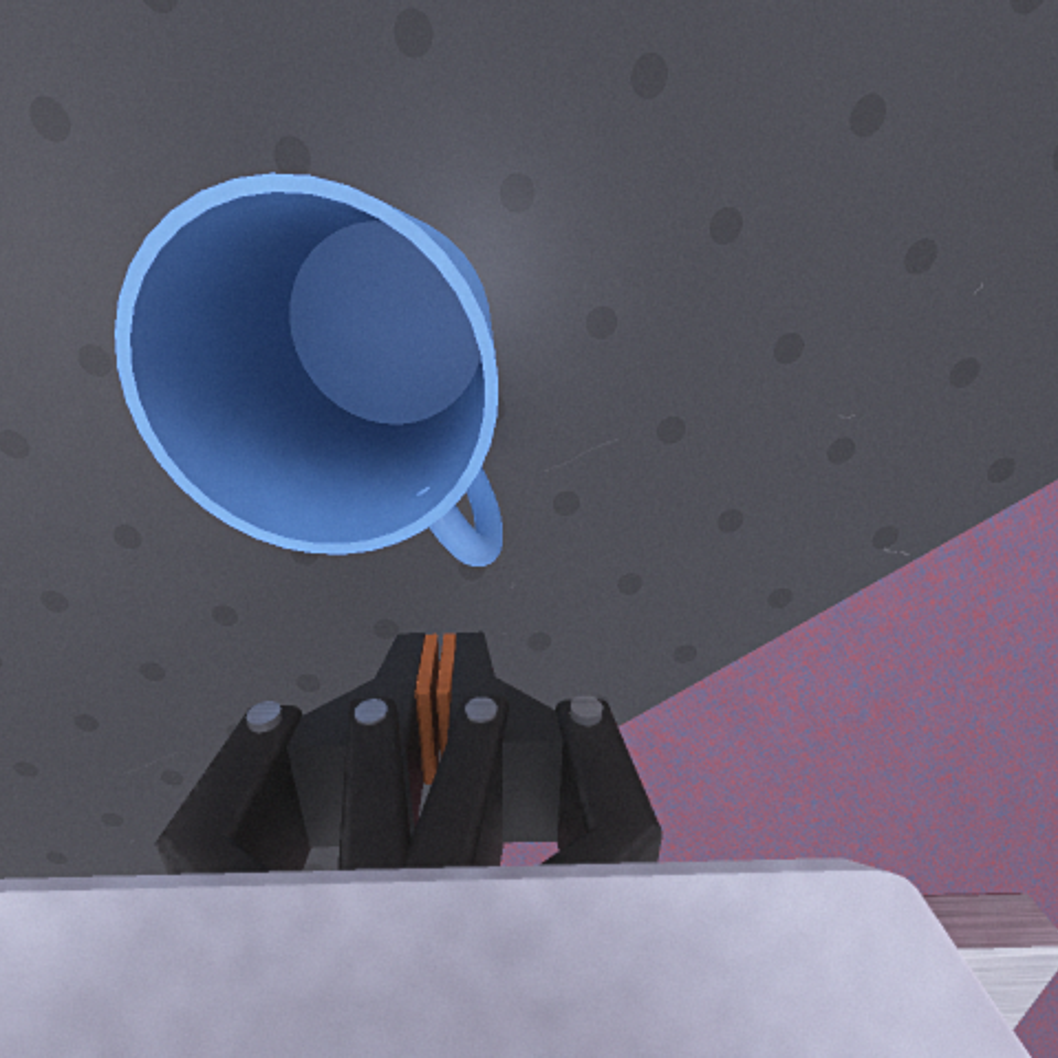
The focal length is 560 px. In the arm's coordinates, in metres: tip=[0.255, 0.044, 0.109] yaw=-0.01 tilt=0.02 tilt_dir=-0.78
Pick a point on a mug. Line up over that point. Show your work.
Mug: pixel (314, 366)
Where the gripper would land: (456, 537)
Error right in the picture ≈ -0.060 m
Error up in the picture ≈ 0.030 m
Picture right, in the arm's axes = (cos(yaw), sin(yaw)) = (cos(-0.01), sin(-0.01)) = (1.000, -0.010)
Picture up, in the arm's axes = (-sin(yaw), cos(yaw)) = (0.010, 1.000)
Move = error right * picture right + error up * picture up = -0.060 * (1.000, -0.010) + 0.030 * (0.010, 1.000) = (-0.060, 0.031) m
Target = tip + move = (0.255, 0.044) + (-0.060, 0.031) = (0.195, 0.075) m
Distance to move = sqrt((-0.060)^2 + 0.031^2) = 0.068 m
Already lined up (within 0.02 m)? 0.068 >= 0.02, so no
